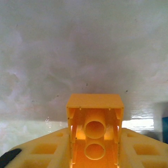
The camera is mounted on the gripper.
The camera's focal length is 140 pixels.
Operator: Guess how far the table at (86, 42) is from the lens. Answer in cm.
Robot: 9.1
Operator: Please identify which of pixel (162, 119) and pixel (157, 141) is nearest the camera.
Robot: pixel (157, 141)
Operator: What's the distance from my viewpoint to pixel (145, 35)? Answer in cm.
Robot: 8.6
